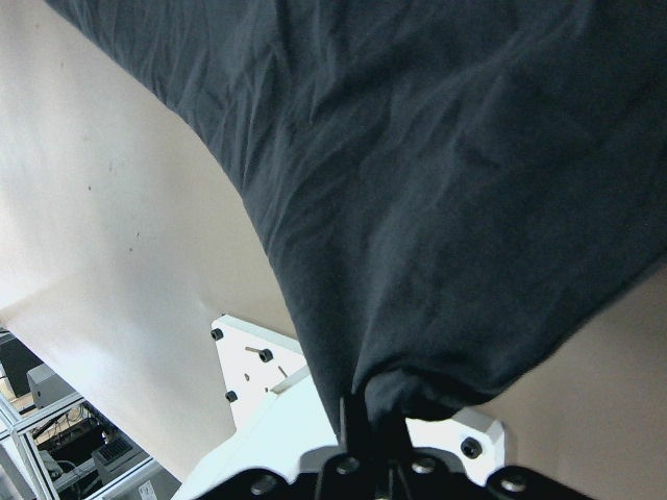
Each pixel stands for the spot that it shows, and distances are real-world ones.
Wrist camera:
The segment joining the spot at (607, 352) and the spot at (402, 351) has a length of 0.093 meters.
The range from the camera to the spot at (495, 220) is 0.170 meters.
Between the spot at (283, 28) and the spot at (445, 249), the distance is 0.121 meters.
